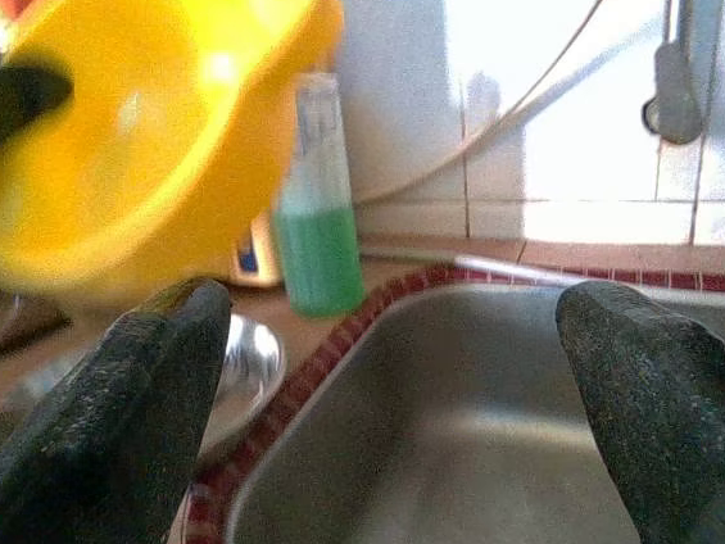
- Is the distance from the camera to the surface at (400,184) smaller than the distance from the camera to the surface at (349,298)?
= No.
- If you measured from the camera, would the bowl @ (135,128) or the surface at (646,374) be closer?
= surface at (646,374)
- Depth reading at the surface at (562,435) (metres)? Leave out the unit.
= 0.437
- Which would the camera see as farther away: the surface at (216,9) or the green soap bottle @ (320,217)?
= green soap bottle @ (320,217)
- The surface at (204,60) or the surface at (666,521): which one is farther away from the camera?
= surface at (204,60)
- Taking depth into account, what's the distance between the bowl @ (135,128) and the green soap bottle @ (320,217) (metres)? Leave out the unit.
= 0.170
